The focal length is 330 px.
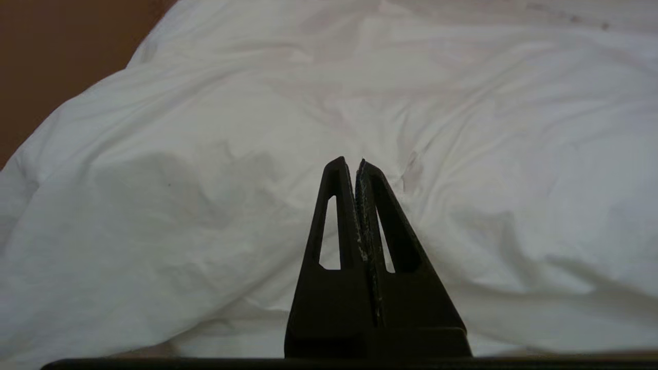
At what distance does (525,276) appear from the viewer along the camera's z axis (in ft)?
1.23

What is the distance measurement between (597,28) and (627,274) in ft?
2.26

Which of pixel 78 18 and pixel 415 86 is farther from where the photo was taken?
pixel 78 18

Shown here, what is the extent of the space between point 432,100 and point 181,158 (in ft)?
1.03

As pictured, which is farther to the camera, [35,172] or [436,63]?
[436,63]

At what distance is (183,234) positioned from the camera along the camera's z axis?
373mm

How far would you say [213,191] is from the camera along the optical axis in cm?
36.1

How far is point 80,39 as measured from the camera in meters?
1.24

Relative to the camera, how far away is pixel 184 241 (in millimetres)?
374

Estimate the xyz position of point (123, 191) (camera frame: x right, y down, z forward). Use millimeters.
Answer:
(-224, 8, 357)

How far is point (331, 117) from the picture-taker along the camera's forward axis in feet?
1.37

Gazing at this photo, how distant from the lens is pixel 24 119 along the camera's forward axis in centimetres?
102.9

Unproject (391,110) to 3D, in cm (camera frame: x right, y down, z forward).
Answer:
(7.9, -9.6, 42.9)

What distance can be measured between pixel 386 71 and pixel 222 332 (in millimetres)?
476

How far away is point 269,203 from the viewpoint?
1.167 feet

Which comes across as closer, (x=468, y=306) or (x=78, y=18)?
(x=468, y=306)

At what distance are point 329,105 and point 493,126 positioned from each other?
21.0cm
